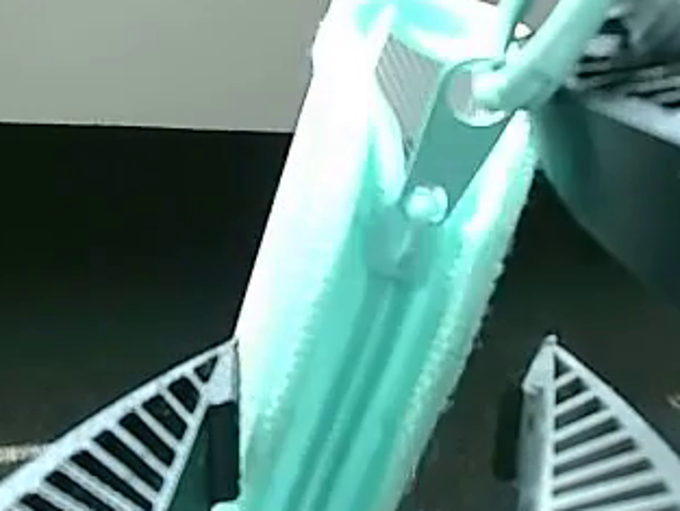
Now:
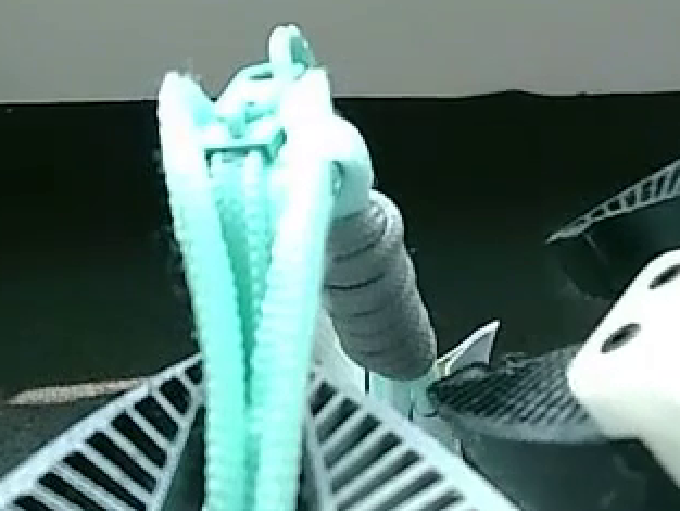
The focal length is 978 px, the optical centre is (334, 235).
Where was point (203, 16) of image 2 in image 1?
[137, 20]
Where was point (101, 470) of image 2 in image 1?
on the gripper
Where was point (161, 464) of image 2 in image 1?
on the gripper
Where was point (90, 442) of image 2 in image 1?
on the gripper
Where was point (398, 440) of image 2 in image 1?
on the gripper
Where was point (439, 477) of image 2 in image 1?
on the gripper
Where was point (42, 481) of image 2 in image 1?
on the gripper
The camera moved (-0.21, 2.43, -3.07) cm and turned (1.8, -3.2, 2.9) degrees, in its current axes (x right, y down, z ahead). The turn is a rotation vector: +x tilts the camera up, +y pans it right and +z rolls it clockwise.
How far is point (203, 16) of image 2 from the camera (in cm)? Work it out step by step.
Same point in image 1: (137, 20)
Lens distortion: small
With the camera's turn undone = (137, 20) rotated by (-1.8, 3.2, -2.9) degrees = (185, 63)
Shift in y = 63 - 16 = 47 px
Pixels from centre = 63 - 235 = -172 px
Depth = (focal length × move down - pixels from centre × move ahead) / shift = (978 × 2.43 - (-172) × (-3.07)) / 47 = (2376.54 - 528.04) / 47 = 1848.5 / 47 = 39.3 cm
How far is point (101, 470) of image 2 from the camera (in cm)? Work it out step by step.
Same point in image 1: it moves with the camera, so can't triangulate
Estimated depth ≈ 10.4 cm
